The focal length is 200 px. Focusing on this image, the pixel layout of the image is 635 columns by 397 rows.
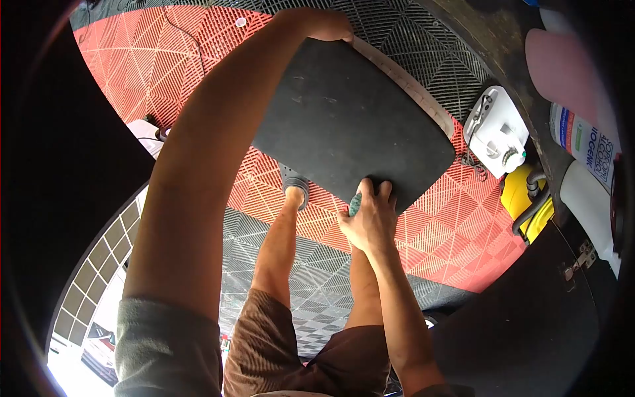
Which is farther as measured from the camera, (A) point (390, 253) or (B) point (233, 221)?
(B) point (233, 221)

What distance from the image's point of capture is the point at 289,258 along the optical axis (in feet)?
1.765

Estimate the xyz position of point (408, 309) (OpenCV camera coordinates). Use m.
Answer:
(0.135, 0.152, 0.249)

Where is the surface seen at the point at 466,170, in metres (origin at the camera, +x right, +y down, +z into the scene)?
(0.633, -0.151, 0.680)

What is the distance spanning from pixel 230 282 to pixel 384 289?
1.414 metres

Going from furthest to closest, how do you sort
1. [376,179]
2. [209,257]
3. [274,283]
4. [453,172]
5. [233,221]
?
[233,221] → [453,172] → [274,283] → [376,179] → [209,257]

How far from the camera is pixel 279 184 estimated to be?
0.790m

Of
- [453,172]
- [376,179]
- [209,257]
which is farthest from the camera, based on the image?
[453,172]

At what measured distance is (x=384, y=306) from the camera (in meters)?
0.279

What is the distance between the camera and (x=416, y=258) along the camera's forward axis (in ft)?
3.366

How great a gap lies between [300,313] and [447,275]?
1238 millimetres

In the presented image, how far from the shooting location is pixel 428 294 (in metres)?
1.261

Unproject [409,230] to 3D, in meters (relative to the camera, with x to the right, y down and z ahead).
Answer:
(0.444, 0.116, 0.892)

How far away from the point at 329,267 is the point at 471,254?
917mm

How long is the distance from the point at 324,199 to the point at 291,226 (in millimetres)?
273

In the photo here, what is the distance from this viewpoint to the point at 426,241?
93.6 cm

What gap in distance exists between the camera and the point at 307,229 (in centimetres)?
93.2

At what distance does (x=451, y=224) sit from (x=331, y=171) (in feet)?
2.761

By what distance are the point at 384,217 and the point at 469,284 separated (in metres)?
1.568

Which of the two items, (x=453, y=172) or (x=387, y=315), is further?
(x=453, y=172)

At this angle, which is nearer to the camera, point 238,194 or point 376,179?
point 376,179

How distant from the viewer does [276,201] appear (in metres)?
0.854

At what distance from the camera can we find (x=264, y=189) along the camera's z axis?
817mm
